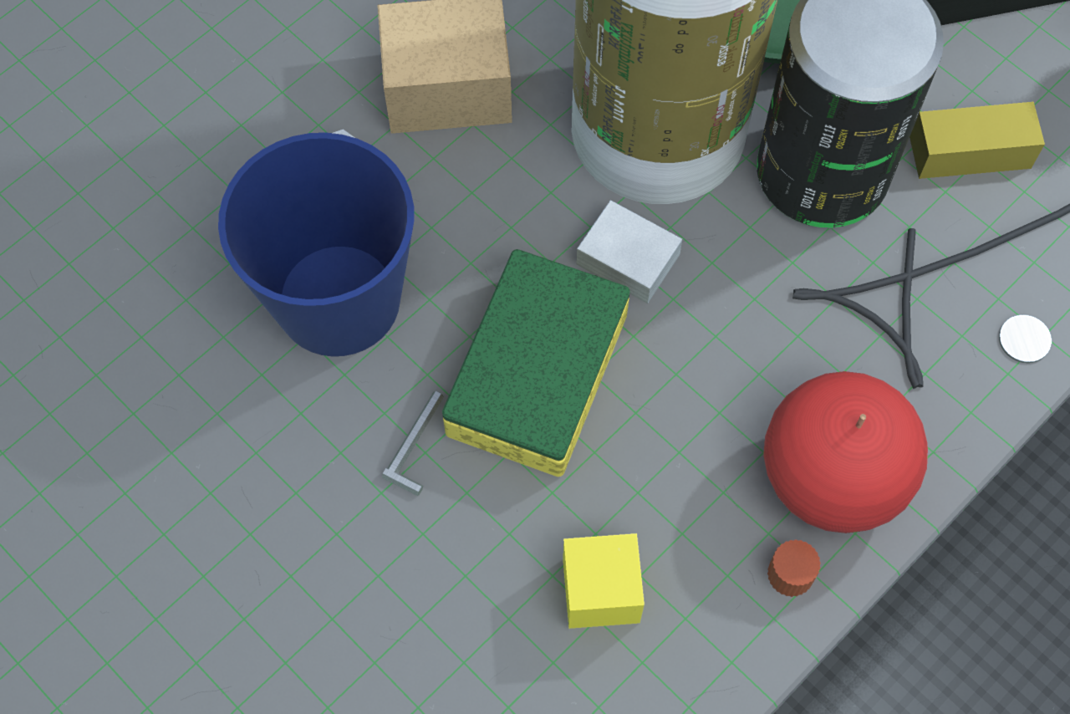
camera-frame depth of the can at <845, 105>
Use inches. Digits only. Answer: 26.9
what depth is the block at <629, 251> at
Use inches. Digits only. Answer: 30.0
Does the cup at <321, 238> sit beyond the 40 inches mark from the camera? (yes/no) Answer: No.
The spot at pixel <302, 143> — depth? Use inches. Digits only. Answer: 28.1
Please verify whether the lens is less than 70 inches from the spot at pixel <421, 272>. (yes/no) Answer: Yes.
